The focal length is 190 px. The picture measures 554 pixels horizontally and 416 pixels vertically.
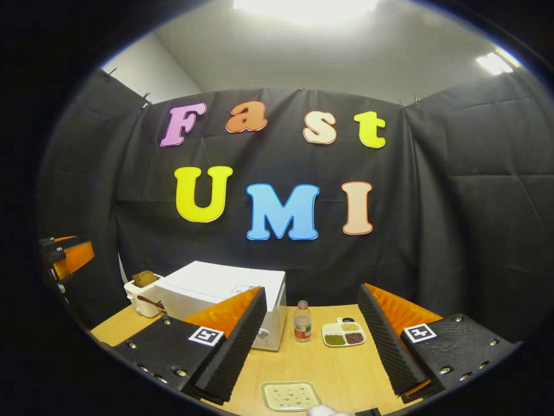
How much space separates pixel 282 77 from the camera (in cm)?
130.0

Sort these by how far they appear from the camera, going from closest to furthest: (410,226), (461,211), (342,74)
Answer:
1. (461,211)
2. (410,226)
3. (342,74)

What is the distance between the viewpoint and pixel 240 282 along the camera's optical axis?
0.564 metres

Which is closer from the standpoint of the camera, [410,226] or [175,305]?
[175,305]

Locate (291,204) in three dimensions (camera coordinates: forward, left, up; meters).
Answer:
(0.861, -0.065, 0.017)

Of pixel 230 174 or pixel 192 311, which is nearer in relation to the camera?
pixel 192 311

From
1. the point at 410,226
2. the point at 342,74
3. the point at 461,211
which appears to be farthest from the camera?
the point at 342,74

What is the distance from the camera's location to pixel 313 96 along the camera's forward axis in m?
0.879

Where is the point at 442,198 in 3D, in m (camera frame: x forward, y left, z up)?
(0.563, -0.706, 0.054)

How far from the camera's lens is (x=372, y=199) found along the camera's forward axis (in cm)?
84.2

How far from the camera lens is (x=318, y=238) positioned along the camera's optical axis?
851mm

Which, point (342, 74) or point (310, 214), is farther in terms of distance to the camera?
point (342, 74)

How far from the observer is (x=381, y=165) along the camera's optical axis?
33.13 inches

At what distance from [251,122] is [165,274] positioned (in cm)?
105.7

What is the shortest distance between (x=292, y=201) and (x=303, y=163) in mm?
220

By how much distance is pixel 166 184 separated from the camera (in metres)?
0.869

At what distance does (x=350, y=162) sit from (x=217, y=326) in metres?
0.933

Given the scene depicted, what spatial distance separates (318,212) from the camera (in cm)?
85.5

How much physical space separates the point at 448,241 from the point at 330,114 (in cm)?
93.4

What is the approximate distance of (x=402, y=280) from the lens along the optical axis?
777 mm

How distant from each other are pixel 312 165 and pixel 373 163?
13.05 inches

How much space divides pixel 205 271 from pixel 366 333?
0.660 meters

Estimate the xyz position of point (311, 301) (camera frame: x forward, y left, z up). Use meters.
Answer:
(0.839, -0.162, -0.551)
